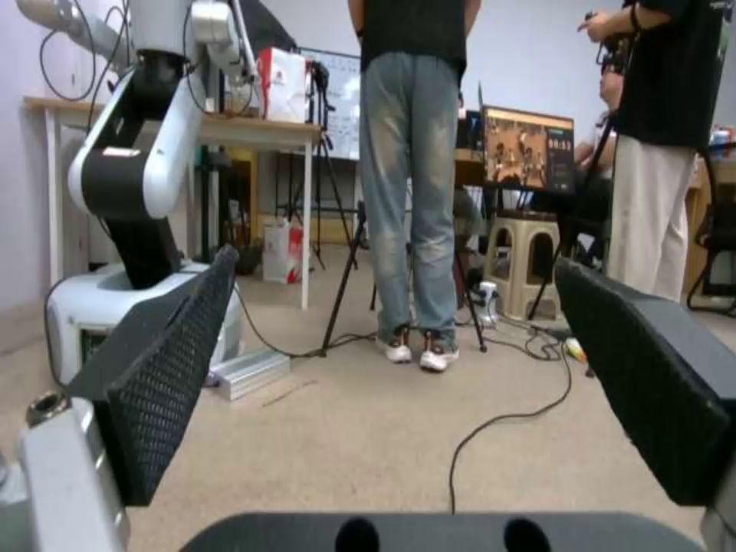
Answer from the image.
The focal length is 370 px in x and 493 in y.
Q1. What's the range from the camera to point (564,343)?
A1. As far as I can tell, point (564,343) is 1.60 metres from the camera.

Q2. Depth of point (336,23) from the viewer?
A2. From where the picture was taken, point (336,23) is about 3.81 metres away.

Q3. How far does point (5,235) lie from the point of view of this shot?
A3. From the viewpoint of this photo, point (5,235) is 1.56 metres away.

